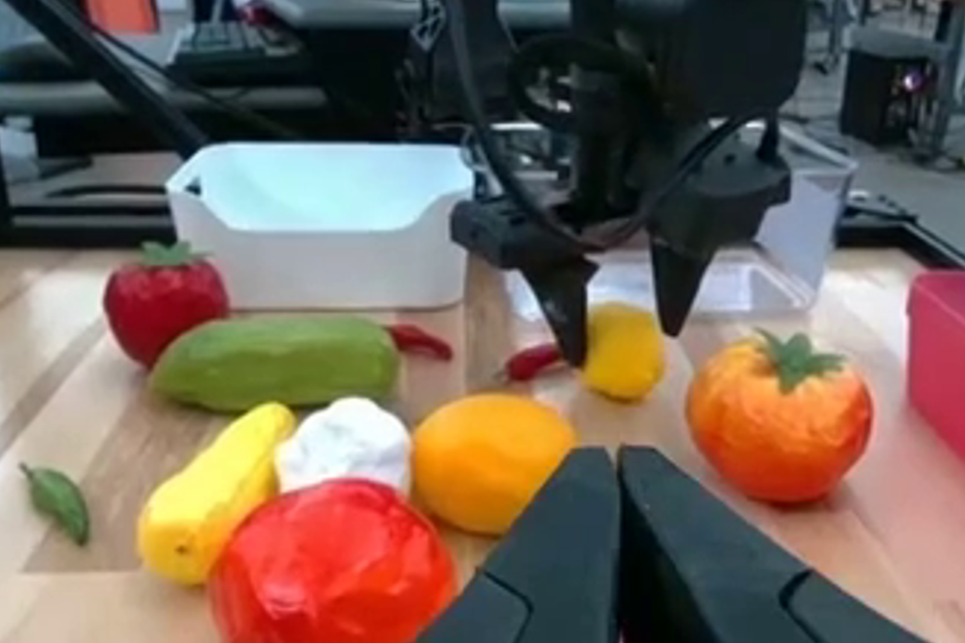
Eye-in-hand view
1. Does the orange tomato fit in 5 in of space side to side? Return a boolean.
True
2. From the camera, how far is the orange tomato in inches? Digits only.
15.8
